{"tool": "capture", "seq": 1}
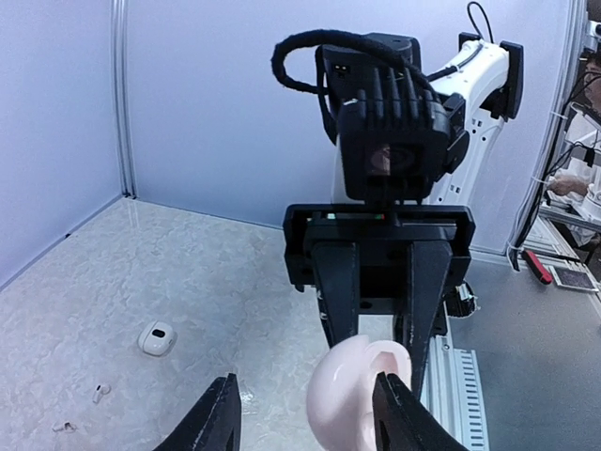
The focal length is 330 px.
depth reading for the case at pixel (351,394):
101 mm
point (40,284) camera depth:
480 mm
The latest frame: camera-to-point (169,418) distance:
330 mm
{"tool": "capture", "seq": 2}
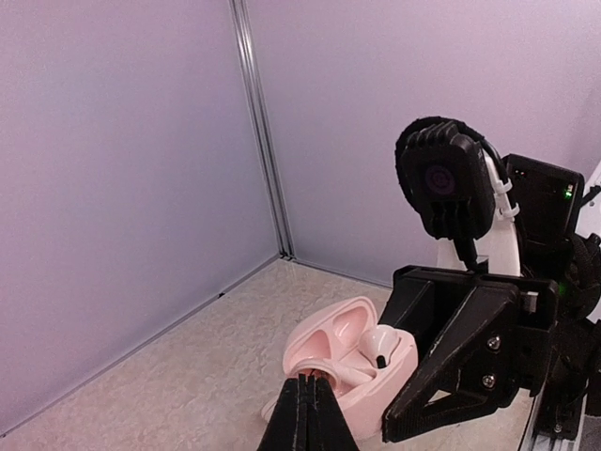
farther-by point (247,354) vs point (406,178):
455 mm
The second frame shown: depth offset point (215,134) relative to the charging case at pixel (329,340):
650 mm
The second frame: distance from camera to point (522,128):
463 mm
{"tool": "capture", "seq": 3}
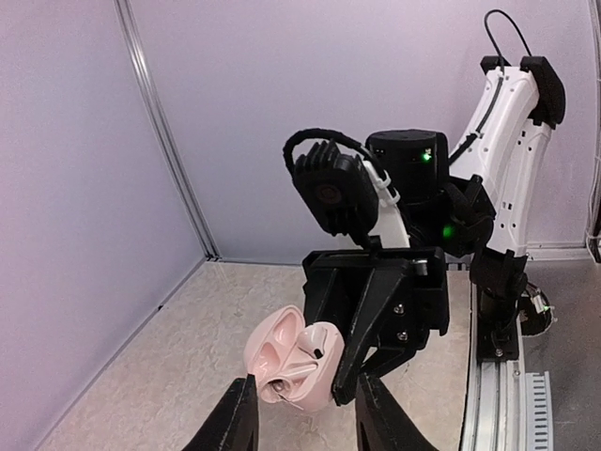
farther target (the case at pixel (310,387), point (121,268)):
point (121,268)
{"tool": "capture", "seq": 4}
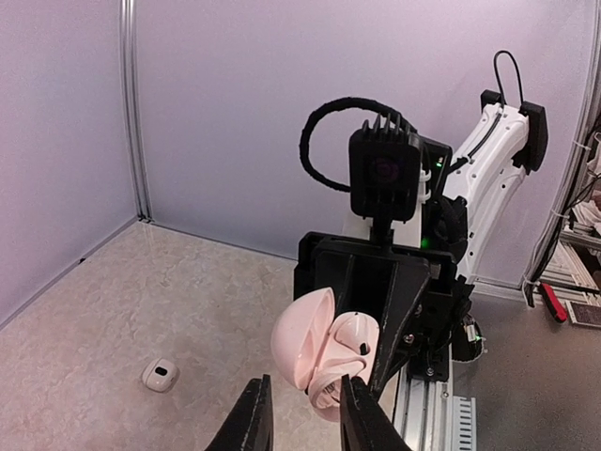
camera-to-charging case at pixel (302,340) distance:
111 mm
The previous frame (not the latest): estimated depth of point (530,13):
393 mm
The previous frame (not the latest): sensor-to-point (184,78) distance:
731 mm
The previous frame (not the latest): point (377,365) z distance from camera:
185 mm
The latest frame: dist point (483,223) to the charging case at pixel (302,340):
403 mm
